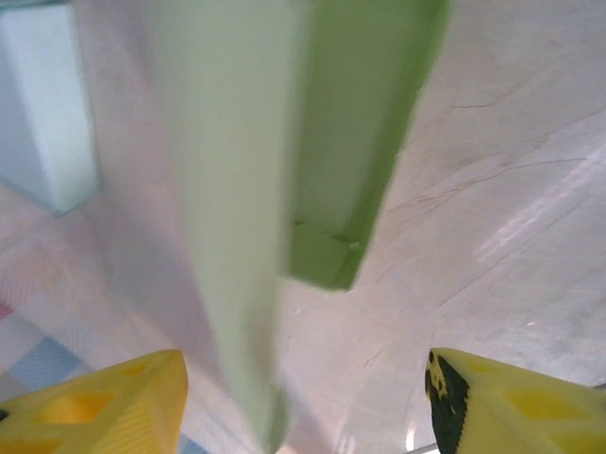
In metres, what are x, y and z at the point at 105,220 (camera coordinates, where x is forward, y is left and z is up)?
(0.349, 0.182, 0.007)

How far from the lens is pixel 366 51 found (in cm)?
16.2

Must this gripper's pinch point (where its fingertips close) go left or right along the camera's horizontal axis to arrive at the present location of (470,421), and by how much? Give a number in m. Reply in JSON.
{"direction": "right", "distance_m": 0.031}

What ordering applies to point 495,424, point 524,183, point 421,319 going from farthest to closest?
point 421,319 > point 524,183 > point 495,424

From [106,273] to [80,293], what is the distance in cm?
10.8

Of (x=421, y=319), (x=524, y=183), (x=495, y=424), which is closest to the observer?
(x=495, y=424)

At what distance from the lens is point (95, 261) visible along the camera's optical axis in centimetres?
41.0

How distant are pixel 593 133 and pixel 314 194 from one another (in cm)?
12.9

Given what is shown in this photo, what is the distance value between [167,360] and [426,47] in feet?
0.489

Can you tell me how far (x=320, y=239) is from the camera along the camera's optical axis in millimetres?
225

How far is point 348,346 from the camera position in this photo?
292 millimetres

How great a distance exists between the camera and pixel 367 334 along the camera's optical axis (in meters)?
0.273

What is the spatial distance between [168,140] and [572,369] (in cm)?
28.4

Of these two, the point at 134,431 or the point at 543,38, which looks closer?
the point at 134,431

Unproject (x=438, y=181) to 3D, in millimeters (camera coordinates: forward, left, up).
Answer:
(182, -69, 23)

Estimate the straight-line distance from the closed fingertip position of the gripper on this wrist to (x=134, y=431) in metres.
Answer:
0.040

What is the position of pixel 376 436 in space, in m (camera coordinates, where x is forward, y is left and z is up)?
(0.354, -0.075, -0.200)

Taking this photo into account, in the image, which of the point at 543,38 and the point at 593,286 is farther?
the point at 593,286

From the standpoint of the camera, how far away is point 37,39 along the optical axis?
21.4 centimetres

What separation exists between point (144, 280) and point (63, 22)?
24.1cm

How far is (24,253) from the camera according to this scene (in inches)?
19.53

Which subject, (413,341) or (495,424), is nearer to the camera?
(495,424)

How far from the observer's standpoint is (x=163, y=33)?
0.204 metres

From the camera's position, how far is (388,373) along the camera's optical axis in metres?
0.288

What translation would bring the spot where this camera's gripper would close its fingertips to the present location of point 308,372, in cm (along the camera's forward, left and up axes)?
(24.9, -0.7, -9.7)

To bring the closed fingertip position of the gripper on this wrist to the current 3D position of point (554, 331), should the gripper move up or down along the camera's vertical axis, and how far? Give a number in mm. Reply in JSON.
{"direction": "down", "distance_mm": 21}

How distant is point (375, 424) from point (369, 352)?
10.6 cm
